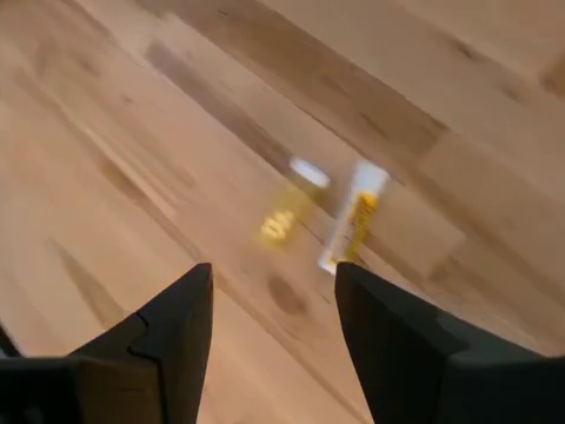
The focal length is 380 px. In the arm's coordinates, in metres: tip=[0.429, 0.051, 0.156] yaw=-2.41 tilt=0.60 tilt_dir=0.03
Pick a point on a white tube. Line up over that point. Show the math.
White tube: pixel (354, 217)
Where the gripper would land: (372, 243)
Error right in the image ≈ -0.009 m
Error up in the image ≈ 0.016 m
Image right, in the arm's axes = (cos(yaw), sin(yaw)) = (cos(-2.41), sin(-2.41)) = (-0.744, -0.668)
Image up, in the arm's axes = (-sin(yaw), cos(yaw)) = (0.668, -0.744)
Move = error right · image right + error up · image up = -0.009 · (-0.744, -0.668) + 0.016 · (0.668, -0.744) = (0.017, -0.006) m
Target = tip + move = (0.429, 0.051) + (0.017, -0.006) = (0.446, 0.045) m
Length of the move = √(0.017² + (-0.006)²) = 0.018 m
Lined up already (within 0.02 m)? 0.018 < 0.02, so yes
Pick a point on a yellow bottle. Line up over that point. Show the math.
Yellow bottle: pixel (279, 220)
Where the gripper would land: (372, 243)
Error right in the image ≈ -0.062 m
Error up in the image ≈ 0.014 m
Image right, in the arm's axes = (cos(yaw), sin(yaw)) = (cos(-2.41), sin(-2.41)) = (-0.744, -0.668)
Image up, in the arm's axes = (-sin(yaw), cos(yaw)) = (0.668, -0.744)
Move = error right · image right + error up · image up = -0.062 · (-0.744, -0.668) + 0.014 · (0.668, -0.744) = (0.055, 0.031) m
Target = tip + move = (0.429, 0.051) + (0.055, 0.031) = (0.484, 0.082) m
Length of the move = √(0.055² + 0.031²) = 0.063 m
Lined up already (within 0.02 m)? 0.063 ≥ 0.02, so no
